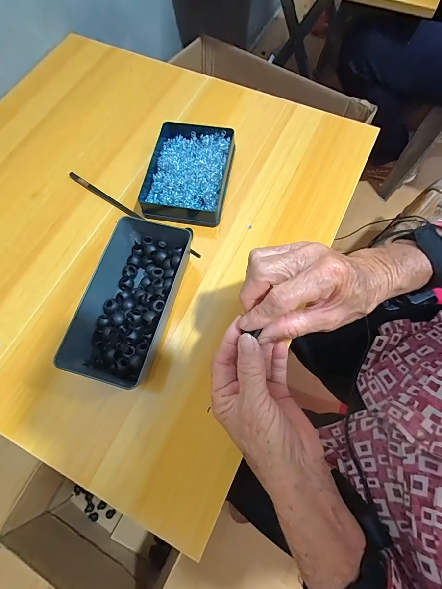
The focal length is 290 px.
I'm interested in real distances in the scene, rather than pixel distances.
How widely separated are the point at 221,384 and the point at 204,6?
5.174 ft

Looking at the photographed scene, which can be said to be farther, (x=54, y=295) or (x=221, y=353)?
(x=54, y=295)

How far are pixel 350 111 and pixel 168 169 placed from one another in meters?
0.594

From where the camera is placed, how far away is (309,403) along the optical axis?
0.759 meters

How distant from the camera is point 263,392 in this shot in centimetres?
22.6

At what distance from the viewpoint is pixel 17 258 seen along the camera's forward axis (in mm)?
387

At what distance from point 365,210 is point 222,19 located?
3.424ft

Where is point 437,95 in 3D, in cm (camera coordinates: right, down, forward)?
(53.0, -48.8, 70.5)

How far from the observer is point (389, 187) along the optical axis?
95.5cm

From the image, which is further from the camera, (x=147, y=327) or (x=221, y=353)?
(x=147, y=327)

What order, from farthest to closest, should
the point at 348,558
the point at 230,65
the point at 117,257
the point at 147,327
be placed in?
the point at 230,65 → the point at 117,257 → the point at 147,327 → the point at 348,558

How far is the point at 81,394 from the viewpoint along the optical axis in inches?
12.54

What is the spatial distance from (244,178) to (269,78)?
572 mm

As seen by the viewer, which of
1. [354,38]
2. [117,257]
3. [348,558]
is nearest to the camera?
[348,558]

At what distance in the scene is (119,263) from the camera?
1.176 ft

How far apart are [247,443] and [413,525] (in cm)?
17.2

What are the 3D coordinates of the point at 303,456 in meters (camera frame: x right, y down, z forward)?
(0.063, 0.123, 0.218)

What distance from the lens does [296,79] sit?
0.741 meters

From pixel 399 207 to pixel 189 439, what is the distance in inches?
39.95

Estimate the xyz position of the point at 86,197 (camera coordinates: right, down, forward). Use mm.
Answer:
(-195, -141, 418)

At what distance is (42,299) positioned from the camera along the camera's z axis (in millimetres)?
360

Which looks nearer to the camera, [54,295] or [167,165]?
[54,295]

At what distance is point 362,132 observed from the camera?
447 millimetres
